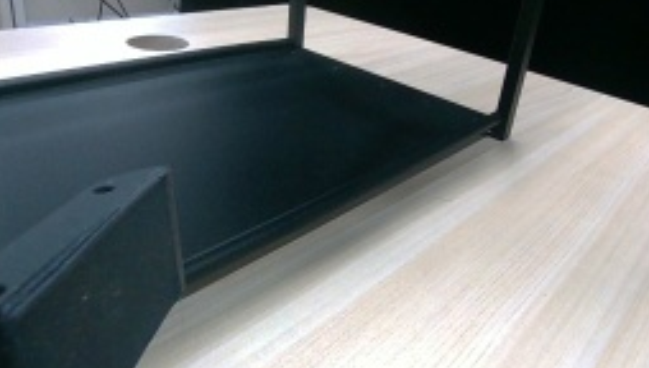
The spot at 103,88 and the spot at 486,80: which of them is farther from the lens? Use a full sentence.
=> Out of the spot at 103,88 and the spot at 486,80, the one further from the camera is the spot at 486,80.
What's the distance from my viewpoint to the spot at 645,295? Use a full sentence.
=> Along the camera's viewing axis, the spot at 645,295 is 227 mm out.
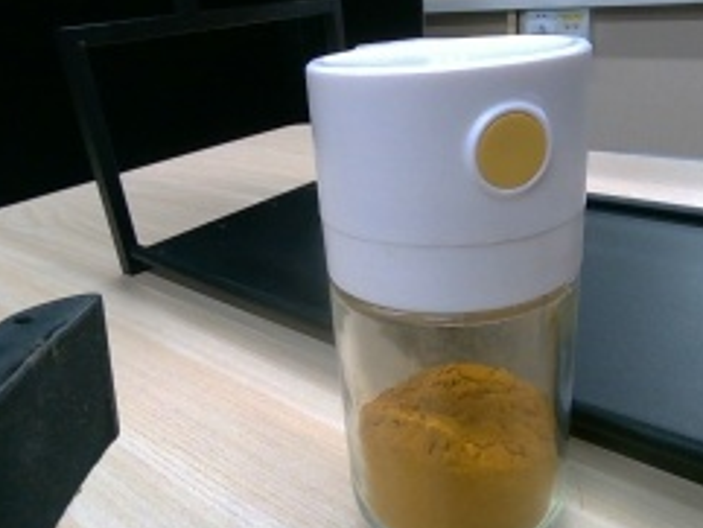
The spot at 500,226 and the spot at 158,476: which of them is farther from the lens? Use a full sentence.
=> Out of the spot at 500,226 and the spot at 158,476, the one further from the camera is the spot at 158,476.
What's the distance from my viewpoint to the spot at 211,307? Use a full sentence.
=> Along the camera's viewing axis, the spot at 211,307 is 341 mm out.
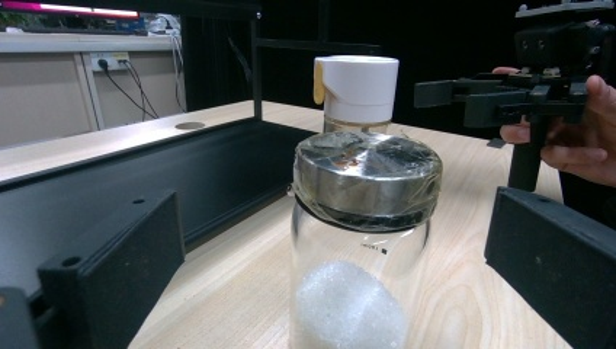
The spot at 71,70 and the spot at 108,182: which of them is farther from the lens? Use a full sentence.
=> Out of the spot at 71,70 and the spot at 108,182, the one further from the camera is the spot at 71,70.
What's the distance from my viewpoint to the spot at 433,220? Use a full sentence.
=> Along the camera's viewing axis, the spot at 433,220 is 285 mm out.
